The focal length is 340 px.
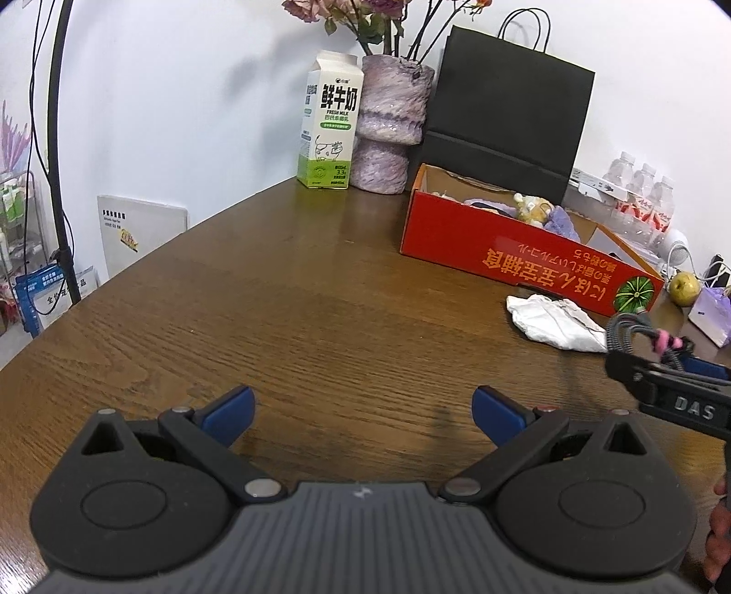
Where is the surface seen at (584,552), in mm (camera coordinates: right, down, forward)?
(35, 39, 35)

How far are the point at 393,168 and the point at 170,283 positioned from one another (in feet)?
1.38

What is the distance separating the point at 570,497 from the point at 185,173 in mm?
925

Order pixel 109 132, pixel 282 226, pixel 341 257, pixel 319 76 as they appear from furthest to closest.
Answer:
pixel 109 132
pixel 319 76
pixel 282 226
pixel 341 257

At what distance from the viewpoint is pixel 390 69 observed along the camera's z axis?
43.9 centimetres

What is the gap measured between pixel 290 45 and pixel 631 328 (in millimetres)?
741

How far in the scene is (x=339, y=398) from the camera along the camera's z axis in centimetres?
18.0

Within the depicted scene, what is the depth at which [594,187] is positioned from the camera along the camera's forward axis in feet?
1.51

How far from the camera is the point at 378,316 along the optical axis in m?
0.25

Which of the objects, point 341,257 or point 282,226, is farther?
point 282,226

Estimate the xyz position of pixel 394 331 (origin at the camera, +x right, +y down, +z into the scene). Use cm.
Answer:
(2.2, 1.9, 24.0)

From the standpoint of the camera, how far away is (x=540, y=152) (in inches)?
18.16

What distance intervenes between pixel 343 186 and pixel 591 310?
0.42m

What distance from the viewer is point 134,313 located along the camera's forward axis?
20.2cm

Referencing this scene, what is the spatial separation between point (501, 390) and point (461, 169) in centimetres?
41.6

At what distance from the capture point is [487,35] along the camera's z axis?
394 millimetres

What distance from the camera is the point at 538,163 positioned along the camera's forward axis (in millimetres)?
470

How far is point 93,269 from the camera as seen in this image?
3.211 ft

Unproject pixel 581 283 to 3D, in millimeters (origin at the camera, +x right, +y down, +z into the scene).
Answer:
(238, -23, 318)

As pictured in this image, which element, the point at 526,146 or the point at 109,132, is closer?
the point at 526,146

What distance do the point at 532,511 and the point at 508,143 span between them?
21.83 inches

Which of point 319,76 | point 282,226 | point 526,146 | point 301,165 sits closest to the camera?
point 282,226

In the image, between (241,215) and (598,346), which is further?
(241,215)
